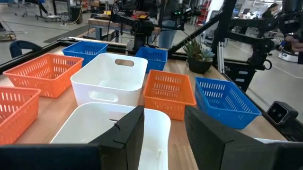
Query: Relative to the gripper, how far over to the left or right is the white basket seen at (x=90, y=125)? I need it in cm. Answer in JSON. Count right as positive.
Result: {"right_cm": -10.9}
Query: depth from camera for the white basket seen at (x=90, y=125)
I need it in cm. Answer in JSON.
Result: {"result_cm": 23.9}
